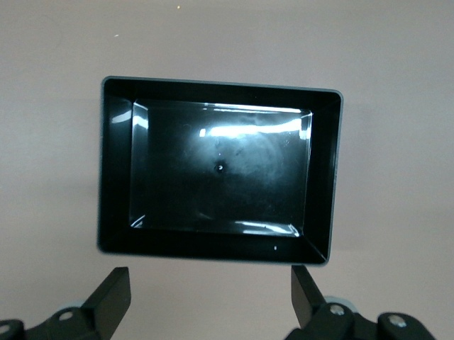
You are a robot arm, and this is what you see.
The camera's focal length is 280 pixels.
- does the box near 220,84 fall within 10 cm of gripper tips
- No.
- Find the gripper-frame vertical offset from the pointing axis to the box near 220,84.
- 14.8 cm up.
